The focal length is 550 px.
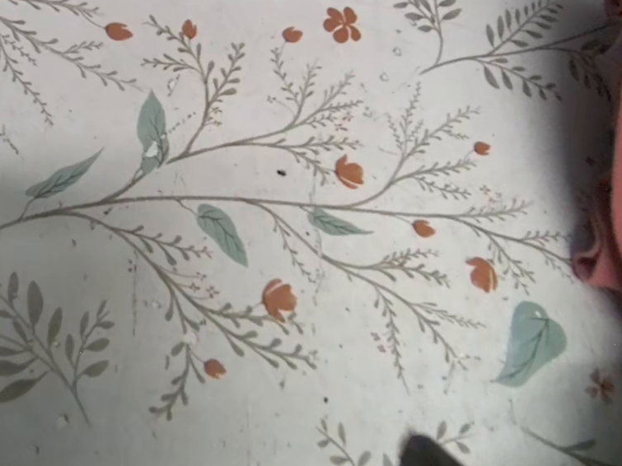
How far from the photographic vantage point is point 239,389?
0.18 meters

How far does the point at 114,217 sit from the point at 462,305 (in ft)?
0.40

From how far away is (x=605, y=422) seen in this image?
0.23 meters

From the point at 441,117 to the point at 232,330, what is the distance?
0.389 ft

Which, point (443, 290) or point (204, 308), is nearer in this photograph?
point (204, 308)

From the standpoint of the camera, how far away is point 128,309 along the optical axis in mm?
168

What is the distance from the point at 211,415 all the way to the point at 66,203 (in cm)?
7.5

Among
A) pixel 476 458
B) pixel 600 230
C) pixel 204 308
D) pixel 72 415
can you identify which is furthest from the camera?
pixel 600 230

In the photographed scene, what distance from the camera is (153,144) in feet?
0.60

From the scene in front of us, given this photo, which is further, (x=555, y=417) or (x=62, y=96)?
(x=555, y=417)

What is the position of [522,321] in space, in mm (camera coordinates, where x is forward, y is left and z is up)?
(232, -67, -26)

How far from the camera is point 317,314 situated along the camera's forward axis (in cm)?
19.7

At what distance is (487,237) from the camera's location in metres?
0.23

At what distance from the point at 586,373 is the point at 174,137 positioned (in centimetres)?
15.9

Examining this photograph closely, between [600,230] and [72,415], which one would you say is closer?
[72,415]

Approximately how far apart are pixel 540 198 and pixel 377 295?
0.08m

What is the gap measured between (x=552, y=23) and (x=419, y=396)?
17.1 centimetres

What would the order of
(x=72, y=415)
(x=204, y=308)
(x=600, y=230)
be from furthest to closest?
(x=600, y=230) → (x=204, y=308) → (x=72, y=415)

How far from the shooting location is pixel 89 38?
0.18 meters

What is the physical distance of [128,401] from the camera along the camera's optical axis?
16.2 cm

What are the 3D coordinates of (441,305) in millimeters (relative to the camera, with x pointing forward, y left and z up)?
(219, -40, -21)

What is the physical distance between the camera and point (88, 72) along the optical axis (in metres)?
0.18

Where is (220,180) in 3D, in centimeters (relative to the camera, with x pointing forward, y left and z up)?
(19.3, 3.1, 1.7)
